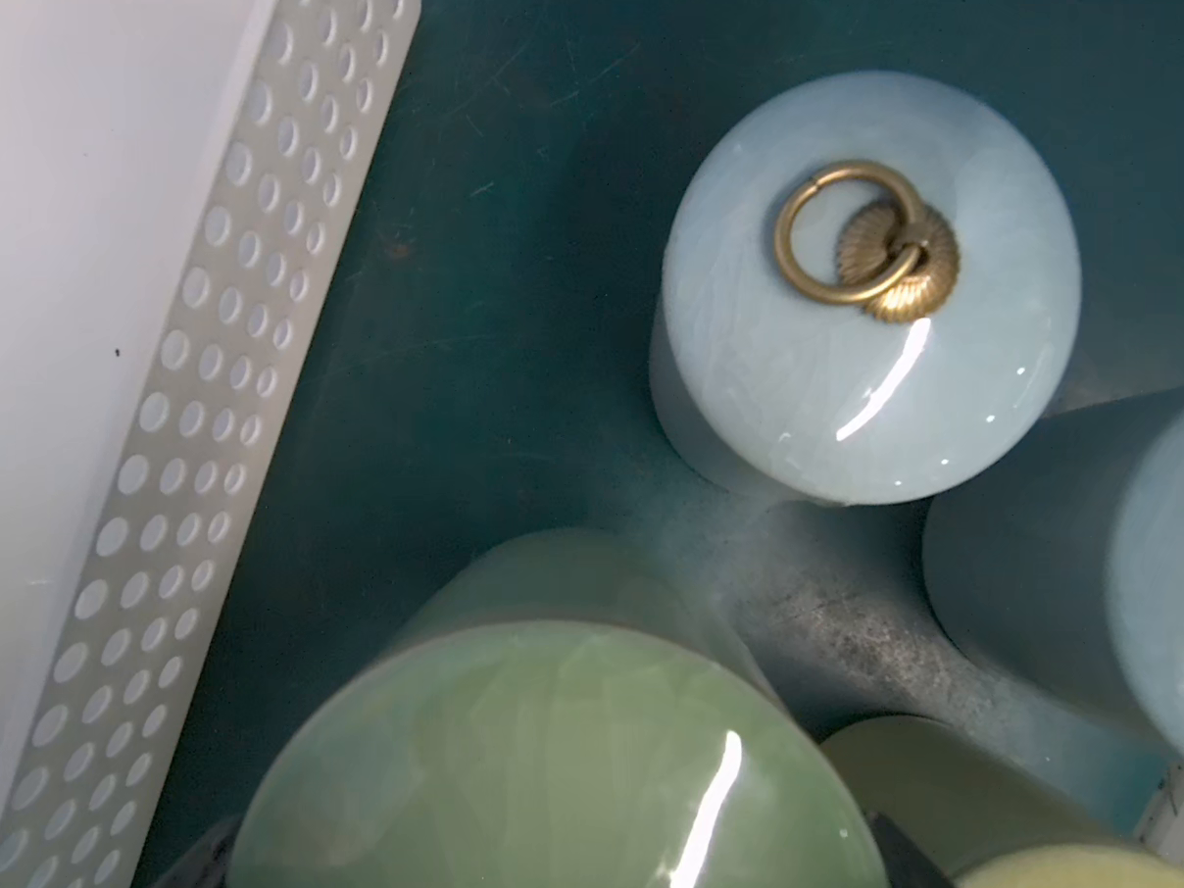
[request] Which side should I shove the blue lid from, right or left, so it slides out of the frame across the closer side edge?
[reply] left
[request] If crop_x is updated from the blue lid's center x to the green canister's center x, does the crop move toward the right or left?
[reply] left
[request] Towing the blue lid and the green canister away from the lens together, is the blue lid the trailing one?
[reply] no
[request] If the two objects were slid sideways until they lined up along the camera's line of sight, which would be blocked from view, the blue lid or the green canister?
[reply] the blue lid
